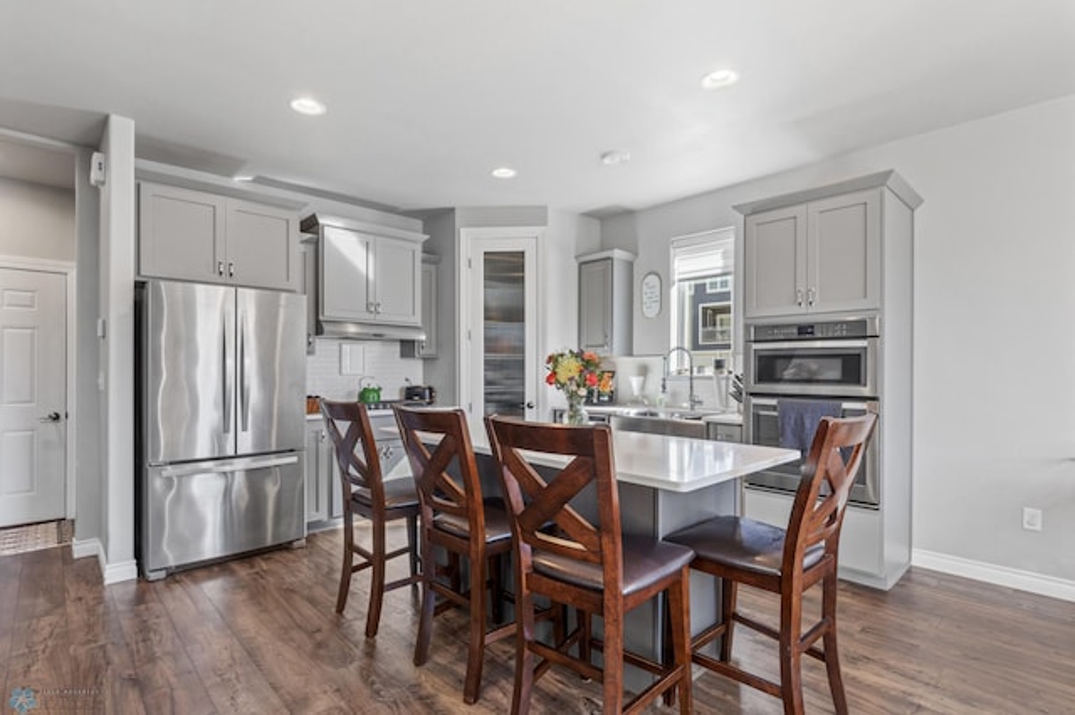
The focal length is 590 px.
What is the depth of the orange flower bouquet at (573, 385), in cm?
274.4
